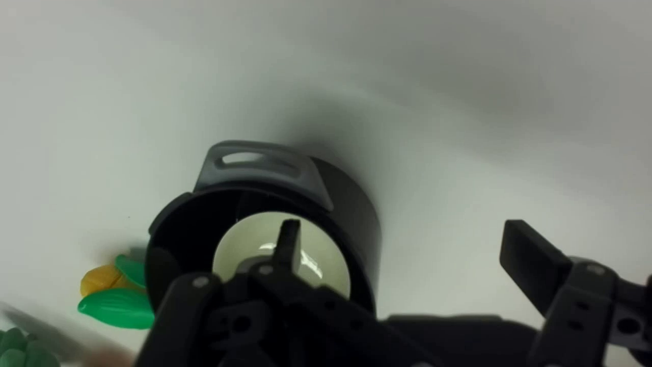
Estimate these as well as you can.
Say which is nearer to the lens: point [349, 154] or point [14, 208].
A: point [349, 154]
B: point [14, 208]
A
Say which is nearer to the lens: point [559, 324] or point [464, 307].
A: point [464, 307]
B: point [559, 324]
B
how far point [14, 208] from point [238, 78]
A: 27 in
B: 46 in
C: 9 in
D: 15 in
C
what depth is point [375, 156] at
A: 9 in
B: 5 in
A
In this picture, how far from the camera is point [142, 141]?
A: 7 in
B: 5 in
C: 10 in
C
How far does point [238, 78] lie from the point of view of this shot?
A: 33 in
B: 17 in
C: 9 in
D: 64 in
C
